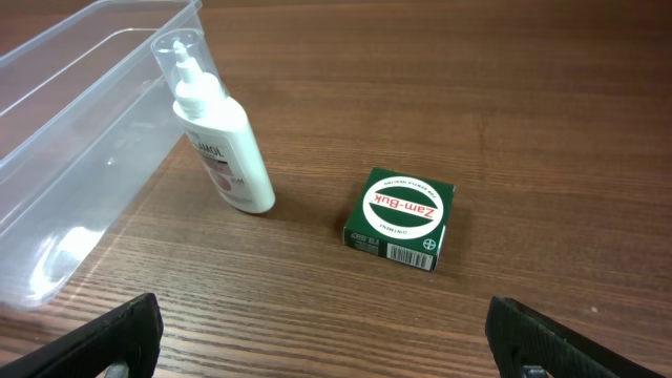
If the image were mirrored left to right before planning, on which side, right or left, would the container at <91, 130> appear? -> right
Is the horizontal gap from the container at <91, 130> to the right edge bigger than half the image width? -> yes
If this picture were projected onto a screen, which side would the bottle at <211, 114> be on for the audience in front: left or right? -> left
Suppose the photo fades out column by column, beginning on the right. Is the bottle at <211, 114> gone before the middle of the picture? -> no
